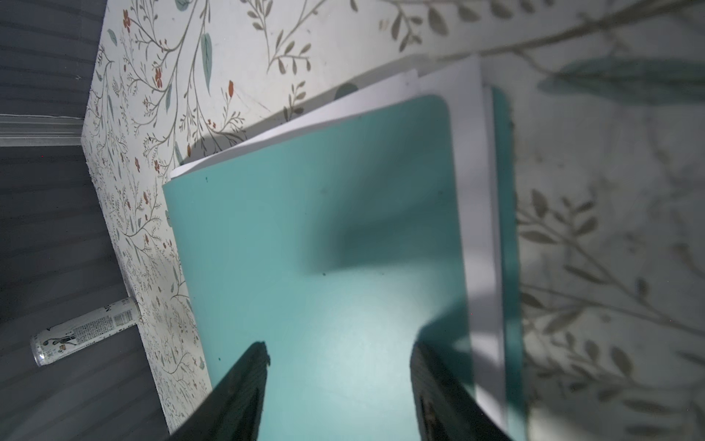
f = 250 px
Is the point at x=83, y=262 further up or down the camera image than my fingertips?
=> In the camera image, the point at x=83, y=262 appears further up.
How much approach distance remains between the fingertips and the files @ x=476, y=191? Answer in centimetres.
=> Around 0.7 cm forward.
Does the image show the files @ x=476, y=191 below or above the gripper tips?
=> The files @ x=476, y=191 appears above the gripper tips in the image.
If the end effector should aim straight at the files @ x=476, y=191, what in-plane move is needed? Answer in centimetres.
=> Move the gripper 4.2 cm right and 6.0 cm up.
